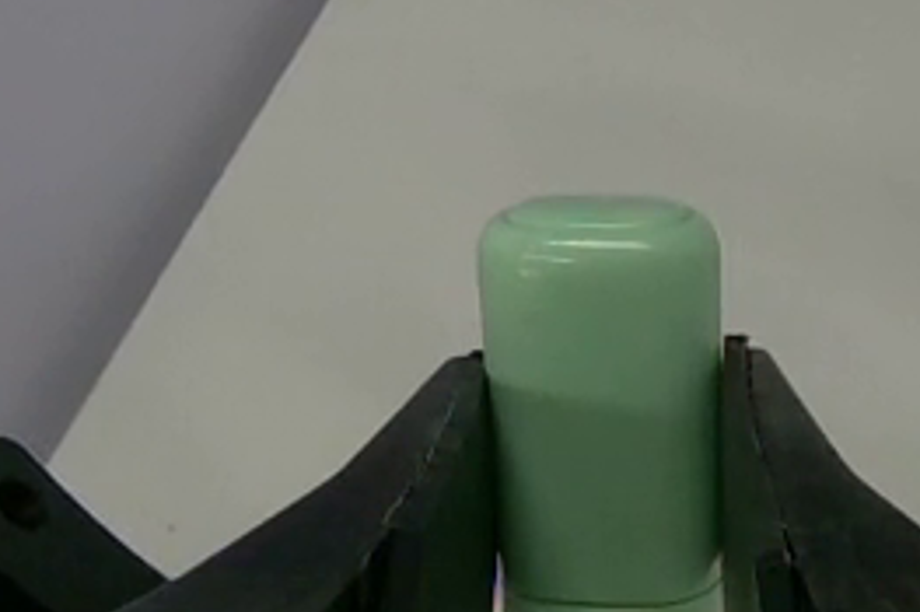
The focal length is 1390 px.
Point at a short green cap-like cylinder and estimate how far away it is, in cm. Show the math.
Location: (603, 316)
Opposite edges: (599, 197), (599, 603)
Apparent size = 603 − 197 = 406 px
Physical size ≈ 4.2 cm
Distance = focal length × physical size / apparent size = 1390 × 4.2 / 406 = 14.4 cm
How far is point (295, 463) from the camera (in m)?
0.480
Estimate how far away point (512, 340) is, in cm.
14.0
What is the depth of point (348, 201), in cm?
53.2
